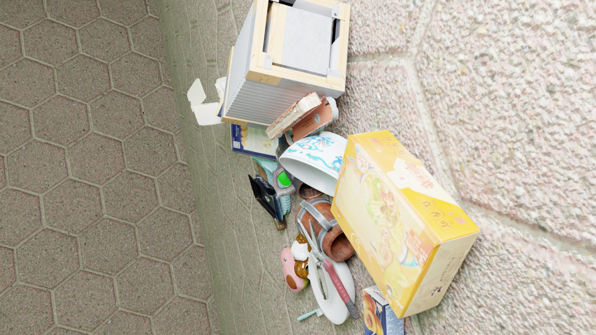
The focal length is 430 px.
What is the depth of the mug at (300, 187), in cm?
82.5
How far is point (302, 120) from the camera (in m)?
0.667
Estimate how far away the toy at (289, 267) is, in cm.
103.0
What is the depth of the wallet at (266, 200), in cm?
103.8
